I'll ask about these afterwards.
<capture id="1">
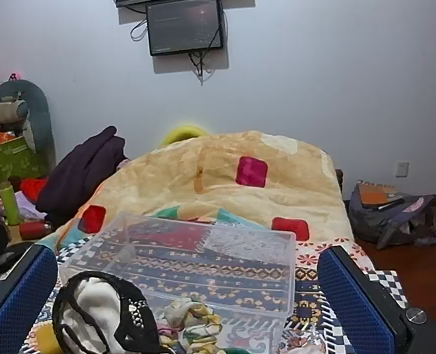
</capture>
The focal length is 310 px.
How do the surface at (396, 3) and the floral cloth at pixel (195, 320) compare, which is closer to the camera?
The floral cloth at pixel (195, 320)
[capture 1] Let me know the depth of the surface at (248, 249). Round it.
Approximately 44 cm
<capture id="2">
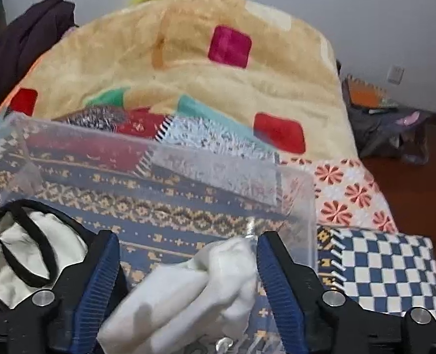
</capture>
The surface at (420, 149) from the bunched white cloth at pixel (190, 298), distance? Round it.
Approximately 148 cm
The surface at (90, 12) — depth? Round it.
Approximately 132 cm
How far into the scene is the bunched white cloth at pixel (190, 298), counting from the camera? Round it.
Approximately 15 cm
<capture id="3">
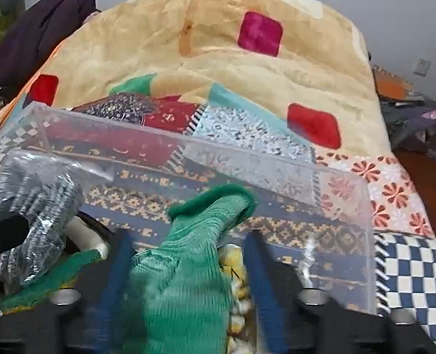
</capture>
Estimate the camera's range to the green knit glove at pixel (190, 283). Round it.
Approximately 12 cm
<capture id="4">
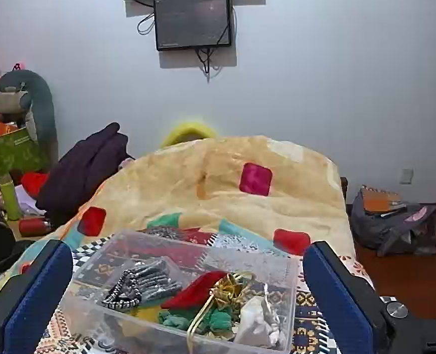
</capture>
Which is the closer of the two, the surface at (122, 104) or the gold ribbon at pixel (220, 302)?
The gold ribbon at pixel (220, 302)
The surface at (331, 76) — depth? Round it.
Approximately 150 cm
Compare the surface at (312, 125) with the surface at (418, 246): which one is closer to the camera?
The surface at (418, 246)
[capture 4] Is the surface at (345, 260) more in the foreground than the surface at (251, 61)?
Yes
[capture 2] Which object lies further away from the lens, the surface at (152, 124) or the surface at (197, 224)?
The surface at (152, 124)
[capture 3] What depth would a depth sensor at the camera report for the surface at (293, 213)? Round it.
Approximately 26 cm
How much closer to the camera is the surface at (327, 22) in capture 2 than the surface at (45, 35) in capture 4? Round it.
29 cm
